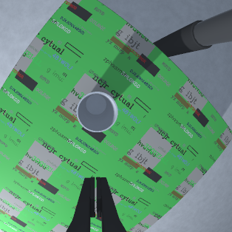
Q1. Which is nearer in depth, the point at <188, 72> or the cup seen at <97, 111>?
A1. the cup seen at <97, 111>

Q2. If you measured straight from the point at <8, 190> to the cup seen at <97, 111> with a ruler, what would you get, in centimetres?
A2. ~41.9 cm

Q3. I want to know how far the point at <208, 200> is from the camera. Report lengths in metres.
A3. ~1.458 m

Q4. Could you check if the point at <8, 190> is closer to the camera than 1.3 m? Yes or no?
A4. yes

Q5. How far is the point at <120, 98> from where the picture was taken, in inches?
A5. ~19.1 in

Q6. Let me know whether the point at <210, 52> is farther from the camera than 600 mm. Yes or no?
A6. yes

